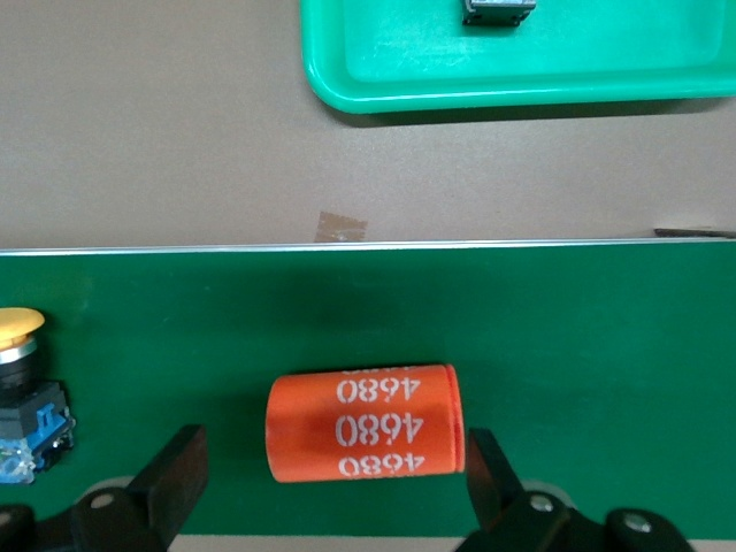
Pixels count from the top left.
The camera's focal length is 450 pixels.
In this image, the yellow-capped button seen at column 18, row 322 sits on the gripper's left.
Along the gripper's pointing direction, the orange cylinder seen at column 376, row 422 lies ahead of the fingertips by 17 millimeters.
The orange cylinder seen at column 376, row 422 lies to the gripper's right.
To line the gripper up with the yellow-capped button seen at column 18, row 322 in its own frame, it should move 150 millimeters left and 35 millimeters up.
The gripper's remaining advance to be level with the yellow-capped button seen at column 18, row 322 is 44 millimeters.
